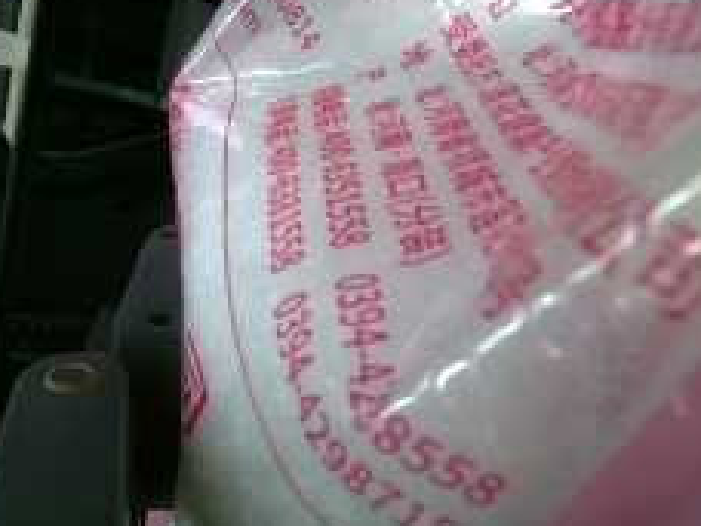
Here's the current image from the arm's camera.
- Distance from the point at (x=161, y=41) to the bag at (x=475, y=259)?
- Approx. 1905 millimeters.
- What's the range from the camera to the bag at (x=475, y=259)?
- Approx. 75 millimeters.
- How far apart are the point at (x=641, y=524) and the point at (x=419, y=306) in real space, point to point?
- Approx. 28 millimeters.
- Under 200 millimeters from the camera, the point at (x=641, y=524)?
- Yes.
- Estimate the distance from the camera to the point at (x=419, y=306).
- Approx. 73 millimeters.
- Q: distance between the point at (x=305, y=47) and the point at (x=63, y=416)?
- Approx. 64 millimeters.
- Depth-wise, how much farther is the point at (x=161, y=41) than the point at (x=392, y=256)?
- Approx. 1720 millimeters.
